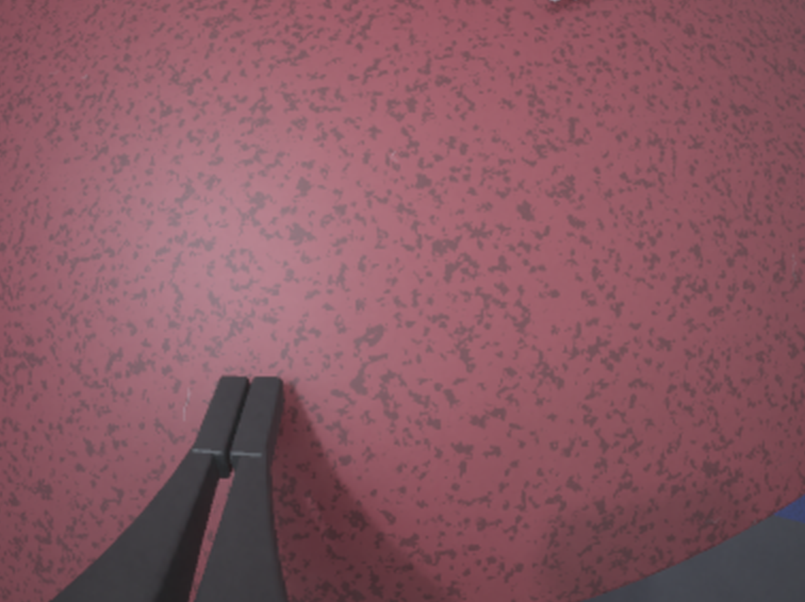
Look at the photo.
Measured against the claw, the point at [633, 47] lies right.
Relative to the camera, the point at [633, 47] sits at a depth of 159 mm.
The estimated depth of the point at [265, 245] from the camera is 148 mm.
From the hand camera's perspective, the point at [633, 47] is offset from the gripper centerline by 100 mm up.
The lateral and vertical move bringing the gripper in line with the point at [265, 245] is 1 mm right and 33 mm up.
